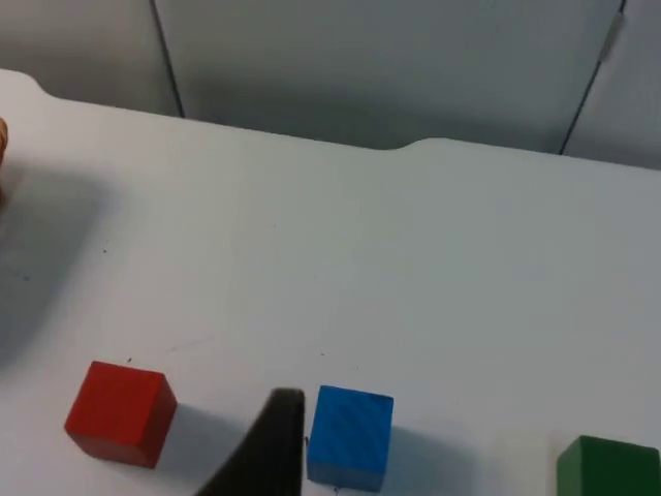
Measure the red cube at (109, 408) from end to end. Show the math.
Real size ≈ 6.4 cm
Edge pixels: (77, 398), (168, 428)
Apparent size = √((168 - 77)² + (428 - 398)²) = 96 px
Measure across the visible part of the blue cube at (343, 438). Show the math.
Real size ≈ 4.8 cm
Edge pixels: (312, 433), (388, 445)
Apparent size = √((388 - 312)² + (445 - 433)²) = 77 px
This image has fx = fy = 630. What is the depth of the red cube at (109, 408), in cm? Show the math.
Depth = focal length · real size / apparent size = 630 · 6.4 / 96 = 42.0 cm
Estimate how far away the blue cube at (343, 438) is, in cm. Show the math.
Depth = focal length · real size / apparent size = 630 · 4.8 / 77 = 39.3 cm
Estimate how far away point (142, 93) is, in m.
0.69
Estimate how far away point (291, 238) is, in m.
0.55
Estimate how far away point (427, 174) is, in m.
0.59
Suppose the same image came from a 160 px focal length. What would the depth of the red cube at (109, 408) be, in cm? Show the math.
Depth = focal length · real size / apparent size = 160 · 6.4 / 96 = 10.7 cm
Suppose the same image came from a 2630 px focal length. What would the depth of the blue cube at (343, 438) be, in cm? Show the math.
Depth = focal length · real size / apparent size = 2630 · 4.8 / 77 = 163.9 cm
